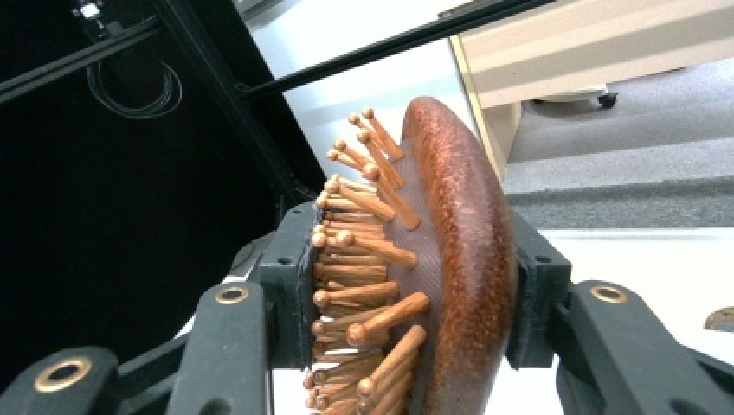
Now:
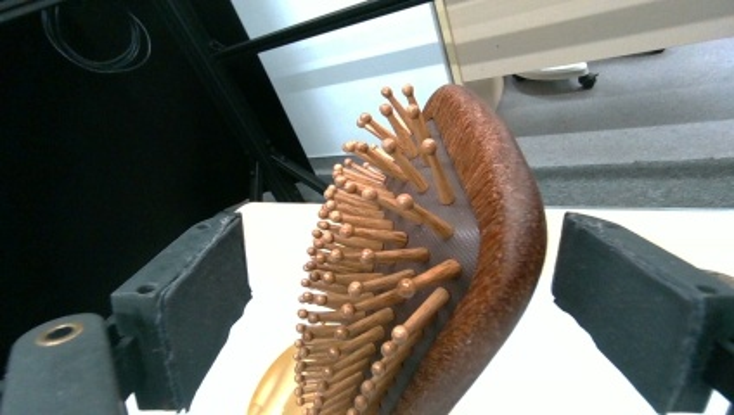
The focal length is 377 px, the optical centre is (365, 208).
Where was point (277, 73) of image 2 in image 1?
[301, 109]
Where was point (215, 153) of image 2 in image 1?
[242, 187]
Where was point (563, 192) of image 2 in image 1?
[590, 215]
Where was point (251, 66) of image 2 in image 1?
[276, 104]
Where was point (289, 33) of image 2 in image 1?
[313, 72]
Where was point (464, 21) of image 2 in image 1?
[480, 52]
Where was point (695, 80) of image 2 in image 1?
[721, 94]
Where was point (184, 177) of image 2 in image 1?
[213, 212]
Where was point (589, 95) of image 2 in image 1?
[610, 115]
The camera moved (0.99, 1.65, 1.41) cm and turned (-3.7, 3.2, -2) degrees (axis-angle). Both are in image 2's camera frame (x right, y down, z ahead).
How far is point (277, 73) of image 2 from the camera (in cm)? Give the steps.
Match in image 1: (301, 109)
Lens distortion: small
Corrected for the turn = (301, 109) rotated by (3.7, -3.2, 2) degrees = (282, 79)
Shift in y = 79 - 73 = 6 px, too small to triangulate
Depth ≈ 155.5 cm
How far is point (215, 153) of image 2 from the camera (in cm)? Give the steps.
Match in image 1: (242, 187)
Lens distortion: small
Corrected for the turn = (242, 187) rotated by (3.7, -3.2, 2) degrees = (219, 157)
Shift in x = 219 - 215 = 4 px, too small to triangulate
Depth ≈ 144.8 cm
